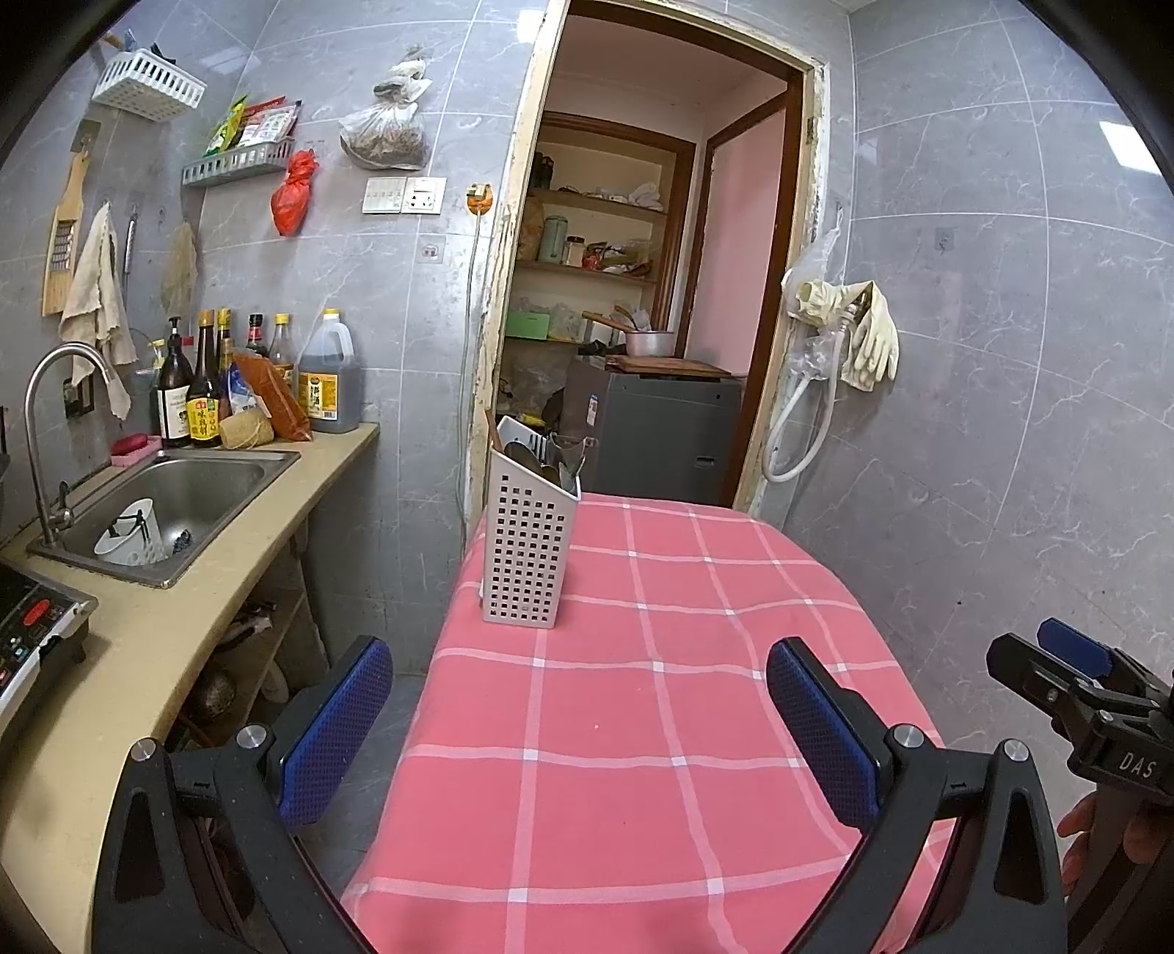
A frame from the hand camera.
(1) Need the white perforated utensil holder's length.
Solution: 189 millimeters
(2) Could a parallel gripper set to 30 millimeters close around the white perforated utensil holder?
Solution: No
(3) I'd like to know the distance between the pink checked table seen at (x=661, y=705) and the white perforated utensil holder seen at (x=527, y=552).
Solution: 170 millimeters
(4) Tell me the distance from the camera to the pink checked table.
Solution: 336 millimeters
